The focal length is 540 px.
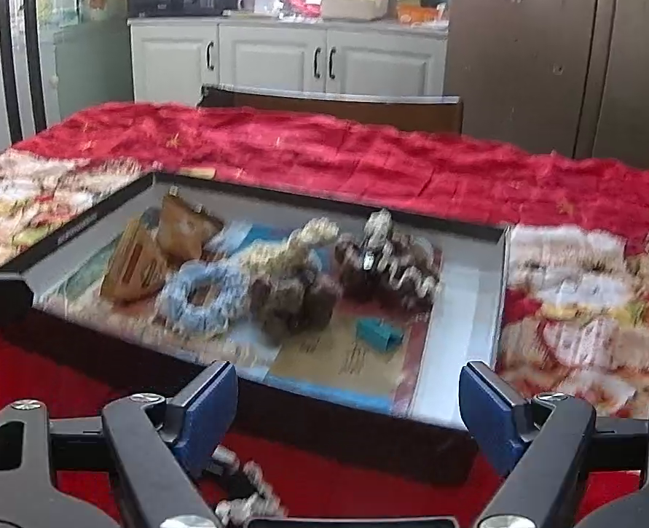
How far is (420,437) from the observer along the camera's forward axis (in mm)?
230

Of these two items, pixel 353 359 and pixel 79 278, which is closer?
pixel 353 359

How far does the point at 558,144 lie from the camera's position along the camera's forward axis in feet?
4.537

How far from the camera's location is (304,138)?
0.663 metres

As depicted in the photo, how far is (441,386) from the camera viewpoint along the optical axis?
29.8cm

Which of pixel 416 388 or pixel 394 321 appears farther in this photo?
pixel 394 321

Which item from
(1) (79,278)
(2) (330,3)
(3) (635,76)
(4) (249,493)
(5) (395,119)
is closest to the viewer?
(4) (249,493)

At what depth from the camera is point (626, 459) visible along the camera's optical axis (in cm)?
7.9

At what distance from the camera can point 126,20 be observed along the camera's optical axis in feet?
7.074

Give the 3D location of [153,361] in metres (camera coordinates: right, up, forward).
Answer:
(-0.089, -0.051, 0.270)

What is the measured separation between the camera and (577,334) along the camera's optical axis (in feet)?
1.111

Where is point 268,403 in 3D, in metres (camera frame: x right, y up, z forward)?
(-0.027, -0.066, 0.253)

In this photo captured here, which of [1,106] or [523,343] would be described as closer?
[523,343]

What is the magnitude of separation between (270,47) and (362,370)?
1.834 metres

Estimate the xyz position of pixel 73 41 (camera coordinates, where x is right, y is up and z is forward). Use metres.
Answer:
(-1.069, 0.919, 1.980)

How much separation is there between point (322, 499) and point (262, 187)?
281 millimetres

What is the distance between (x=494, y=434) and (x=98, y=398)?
253 mm

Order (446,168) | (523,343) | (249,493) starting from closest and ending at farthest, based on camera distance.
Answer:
(249,493) < (523,343) < (446,168)

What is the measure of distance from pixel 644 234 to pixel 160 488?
52.5 cm

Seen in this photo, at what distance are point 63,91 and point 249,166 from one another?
184.1 cm

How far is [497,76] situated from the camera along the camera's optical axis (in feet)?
4.477

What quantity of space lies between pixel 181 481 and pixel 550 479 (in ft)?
0.165

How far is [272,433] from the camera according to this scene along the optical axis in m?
0.264
